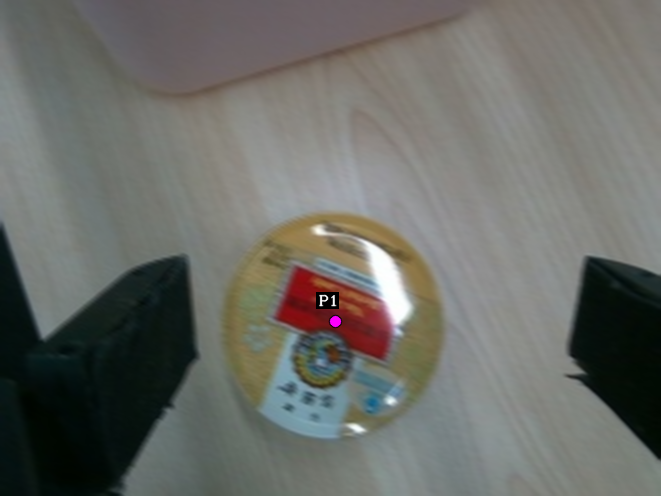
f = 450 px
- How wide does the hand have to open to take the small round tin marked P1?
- 68 millimeters.
